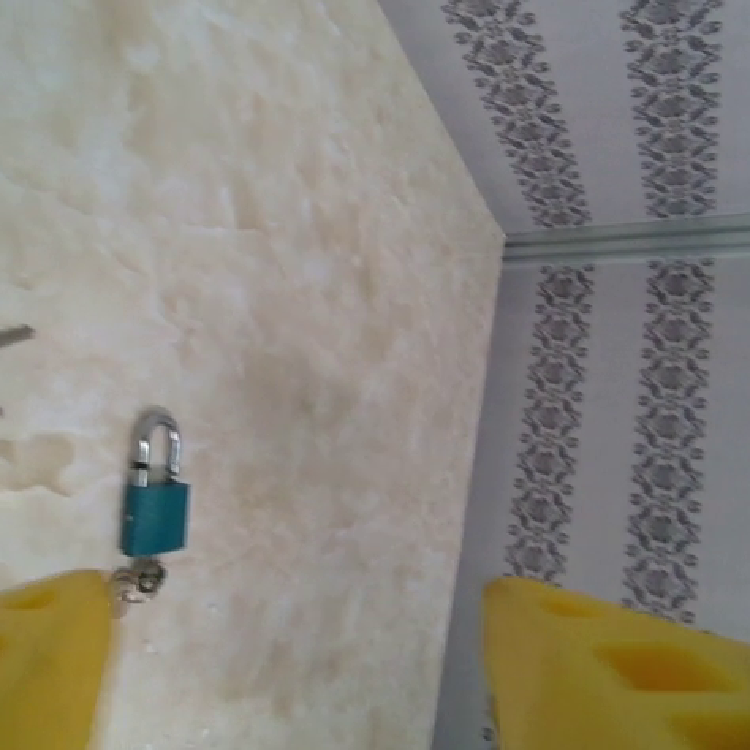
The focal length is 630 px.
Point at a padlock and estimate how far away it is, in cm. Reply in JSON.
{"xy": [154, 524], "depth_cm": 31.4}
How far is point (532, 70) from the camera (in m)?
0.587
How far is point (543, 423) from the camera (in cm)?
80.3
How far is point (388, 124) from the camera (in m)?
0.539
